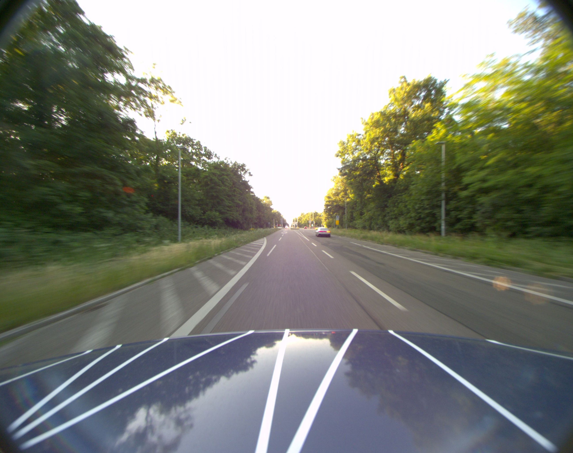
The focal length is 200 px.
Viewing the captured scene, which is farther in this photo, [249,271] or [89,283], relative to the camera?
[249,271]

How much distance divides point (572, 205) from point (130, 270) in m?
19.3

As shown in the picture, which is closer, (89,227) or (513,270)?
(513,270)

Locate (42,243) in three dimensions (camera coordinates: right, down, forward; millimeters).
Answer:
(-10041, 597, 8245)

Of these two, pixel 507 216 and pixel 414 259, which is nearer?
pixel 414 259

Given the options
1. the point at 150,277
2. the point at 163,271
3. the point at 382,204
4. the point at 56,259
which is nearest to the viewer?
the point at 150,277

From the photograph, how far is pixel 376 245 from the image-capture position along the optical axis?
17794 mm

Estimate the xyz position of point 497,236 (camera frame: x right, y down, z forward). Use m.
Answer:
(14.78, 0.52, 14.14)

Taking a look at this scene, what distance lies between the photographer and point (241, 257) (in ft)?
38.2

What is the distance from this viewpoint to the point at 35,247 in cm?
782

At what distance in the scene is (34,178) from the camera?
33.2 feet

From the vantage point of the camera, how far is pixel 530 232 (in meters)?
11.7

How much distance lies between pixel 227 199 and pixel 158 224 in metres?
13.7

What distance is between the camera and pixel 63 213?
11.7m

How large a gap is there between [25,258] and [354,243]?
63.9 ft

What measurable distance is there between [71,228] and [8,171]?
4.83 m

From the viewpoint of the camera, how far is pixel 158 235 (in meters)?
17.0

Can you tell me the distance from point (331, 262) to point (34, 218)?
14.7 m

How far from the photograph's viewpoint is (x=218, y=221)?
29132mm

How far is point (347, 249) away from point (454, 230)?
10.7 m

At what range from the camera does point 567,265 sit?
658 cm

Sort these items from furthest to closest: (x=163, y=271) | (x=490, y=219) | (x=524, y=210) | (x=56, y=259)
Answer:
(x=490, y=219), (x=524, y=210), (x=56, y=259), (x=163, y=271)

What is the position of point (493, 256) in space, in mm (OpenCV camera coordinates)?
(8929, 1192, 8744)
